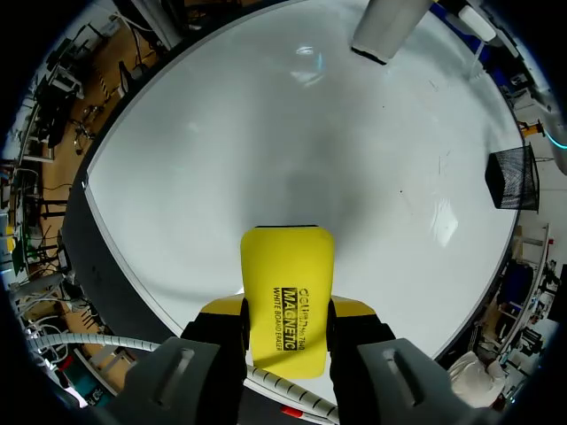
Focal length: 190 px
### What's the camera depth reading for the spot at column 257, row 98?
0.145 m

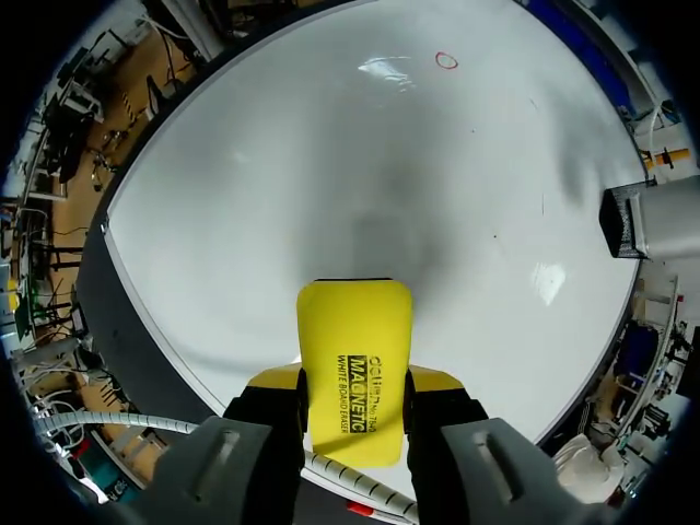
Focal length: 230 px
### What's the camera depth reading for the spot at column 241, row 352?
0.152 m

